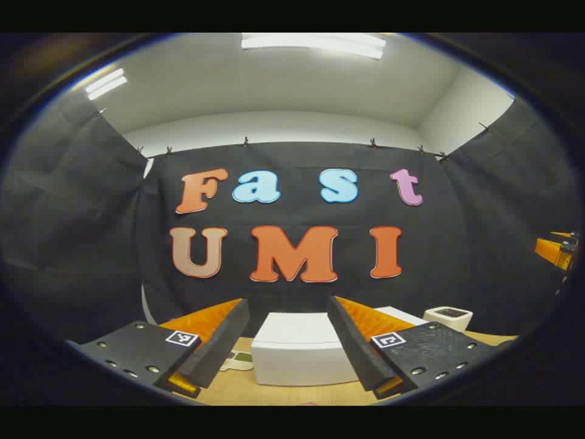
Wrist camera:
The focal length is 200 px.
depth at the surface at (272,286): 68.2 cm
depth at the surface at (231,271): 69.0 cm
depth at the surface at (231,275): 68.8 cm
